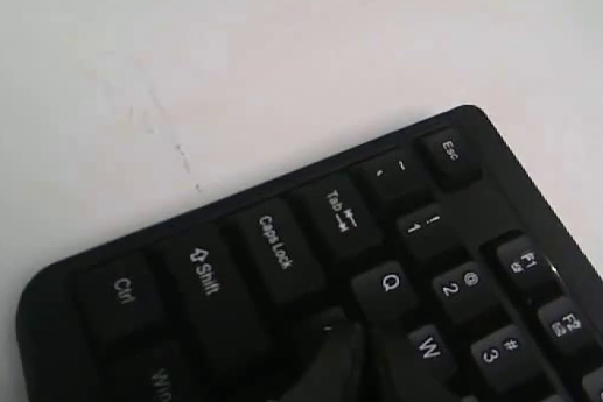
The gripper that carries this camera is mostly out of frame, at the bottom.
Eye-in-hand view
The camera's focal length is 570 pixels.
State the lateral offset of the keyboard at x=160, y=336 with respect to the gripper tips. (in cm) left: 4.7
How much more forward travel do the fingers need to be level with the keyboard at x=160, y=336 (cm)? 1.7
